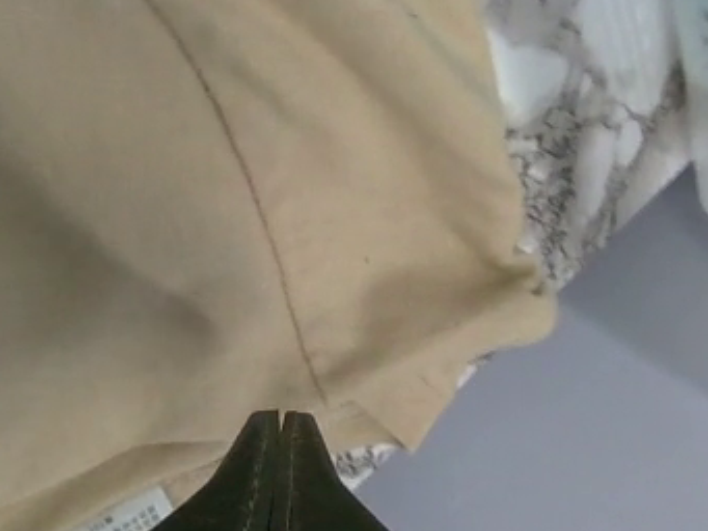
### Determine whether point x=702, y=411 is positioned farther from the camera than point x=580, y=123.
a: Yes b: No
a

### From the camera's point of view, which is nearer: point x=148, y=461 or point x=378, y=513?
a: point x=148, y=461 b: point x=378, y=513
a

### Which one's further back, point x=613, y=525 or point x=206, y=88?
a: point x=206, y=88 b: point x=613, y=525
b

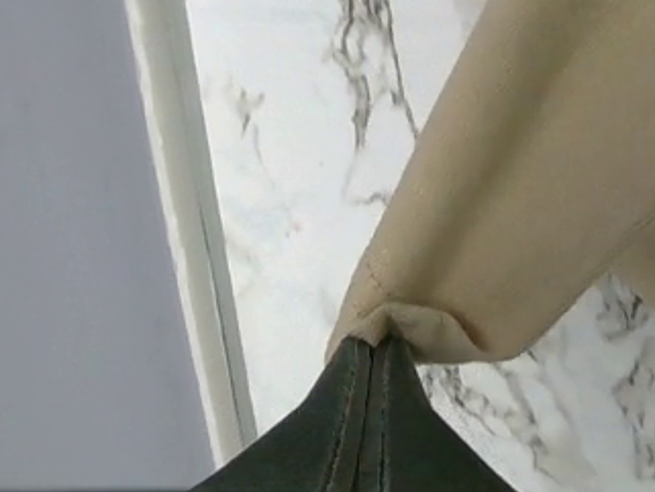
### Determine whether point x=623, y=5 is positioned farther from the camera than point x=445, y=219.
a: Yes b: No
b

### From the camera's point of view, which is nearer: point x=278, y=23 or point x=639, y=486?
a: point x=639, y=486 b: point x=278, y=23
a

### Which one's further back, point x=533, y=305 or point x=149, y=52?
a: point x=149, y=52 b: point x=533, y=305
a

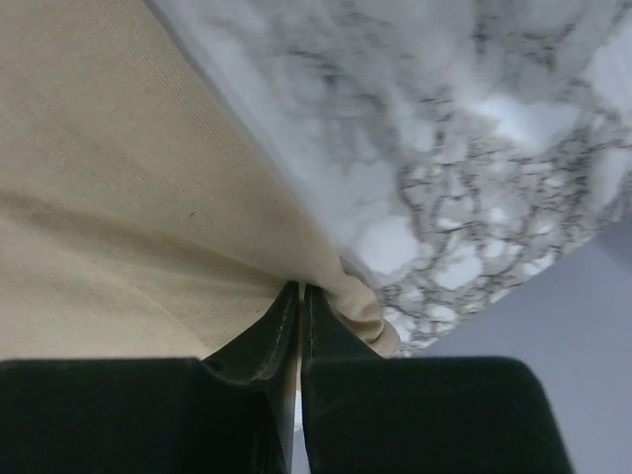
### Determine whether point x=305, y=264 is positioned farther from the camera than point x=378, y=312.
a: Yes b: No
b

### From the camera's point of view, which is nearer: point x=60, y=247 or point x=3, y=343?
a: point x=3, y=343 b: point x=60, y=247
b

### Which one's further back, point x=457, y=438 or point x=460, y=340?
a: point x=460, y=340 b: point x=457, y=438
a

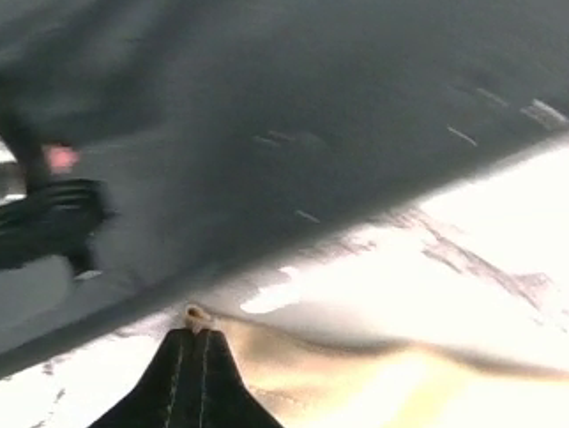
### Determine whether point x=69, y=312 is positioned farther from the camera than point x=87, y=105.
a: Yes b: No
a

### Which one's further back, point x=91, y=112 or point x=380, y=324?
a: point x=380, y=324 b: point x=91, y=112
a

